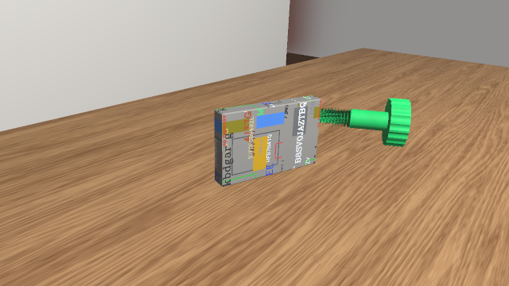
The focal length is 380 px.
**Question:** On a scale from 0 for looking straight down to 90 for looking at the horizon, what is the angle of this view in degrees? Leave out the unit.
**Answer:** 67

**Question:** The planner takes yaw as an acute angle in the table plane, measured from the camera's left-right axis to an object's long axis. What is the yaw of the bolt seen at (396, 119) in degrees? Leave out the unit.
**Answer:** 11

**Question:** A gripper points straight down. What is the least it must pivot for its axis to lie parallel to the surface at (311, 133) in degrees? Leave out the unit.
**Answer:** 0

